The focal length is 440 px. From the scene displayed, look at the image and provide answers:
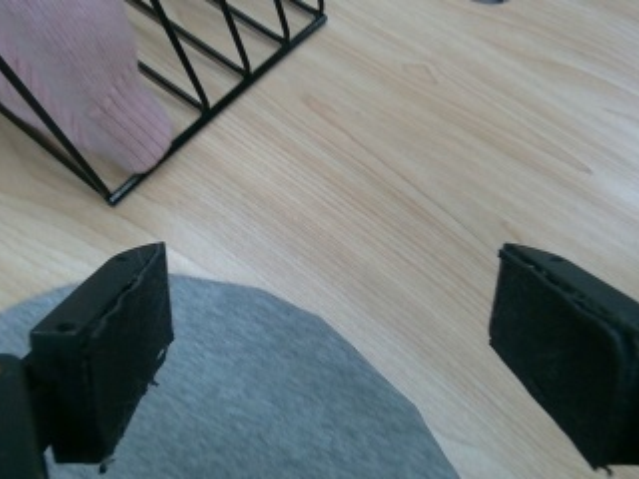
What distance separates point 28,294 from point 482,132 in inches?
8.88

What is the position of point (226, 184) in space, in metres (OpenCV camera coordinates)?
(-0.043, -0.025, 0.199)

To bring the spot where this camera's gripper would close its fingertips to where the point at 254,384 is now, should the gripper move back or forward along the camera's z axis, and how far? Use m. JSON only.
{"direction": "forward", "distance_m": 0.049}

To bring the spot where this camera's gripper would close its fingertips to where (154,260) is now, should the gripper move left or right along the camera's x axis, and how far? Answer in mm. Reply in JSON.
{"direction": "left", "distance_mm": 36}

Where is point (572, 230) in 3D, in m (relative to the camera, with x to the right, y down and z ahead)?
(0.120, -0.004, 0.214)

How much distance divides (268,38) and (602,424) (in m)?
0.23

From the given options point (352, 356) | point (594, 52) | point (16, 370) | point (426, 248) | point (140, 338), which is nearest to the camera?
point (16, 370)

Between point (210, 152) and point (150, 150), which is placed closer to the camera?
point (150, 150)

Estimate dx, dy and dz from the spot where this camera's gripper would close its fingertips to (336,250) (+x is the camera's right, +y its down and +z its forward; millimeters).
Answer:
(5, -2, 80)

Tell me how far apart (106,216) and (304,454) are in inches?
5.00

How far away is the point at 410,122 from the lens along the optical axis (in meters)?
0.23

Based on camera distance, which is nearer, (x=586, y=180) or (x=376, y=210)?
(x=376, y=210)

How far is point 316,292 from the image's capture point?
0.603ft

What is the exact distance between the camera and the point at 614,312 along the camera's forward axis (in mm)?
70

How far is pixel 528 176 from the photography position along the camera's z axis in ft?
0.73

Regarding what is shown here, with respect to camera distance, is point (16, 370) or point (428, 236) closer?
point (16, 370)

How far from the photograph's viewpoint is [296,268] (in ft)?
0.61

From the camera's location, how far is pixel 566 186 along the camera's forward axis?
0.22 meters

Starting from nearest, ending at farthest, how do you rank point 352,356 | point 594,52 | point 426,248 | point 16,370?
point 16,370, point 352,356, point 426,248, point 594,52

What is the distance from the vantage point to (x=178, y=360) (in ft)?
0.53

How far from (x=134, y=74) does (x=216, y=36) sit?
9.0cm

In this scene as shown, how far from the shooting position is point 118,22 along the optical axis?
0.14 metres

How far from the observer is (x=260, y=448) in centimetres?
15.3

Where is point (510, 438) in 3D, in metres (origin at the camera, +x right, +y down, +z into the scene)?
(0.073, 0.077, 0.171)

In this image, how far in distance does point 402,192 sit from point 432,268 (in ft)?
0.13

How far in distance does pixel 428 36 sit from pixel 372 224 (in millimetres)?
130

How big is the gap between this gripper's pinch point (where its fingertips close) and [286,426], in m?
0.08
